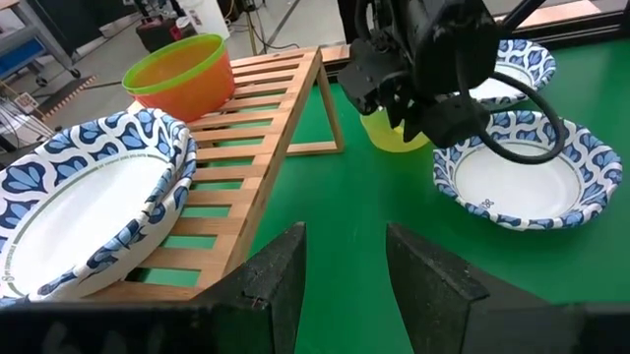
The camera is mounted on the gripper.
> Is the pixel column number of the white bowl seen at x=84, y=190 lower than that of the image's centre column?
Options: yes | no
yes
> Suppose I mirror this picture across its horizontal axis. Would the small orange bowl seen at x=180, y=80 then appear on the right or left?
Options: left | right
left
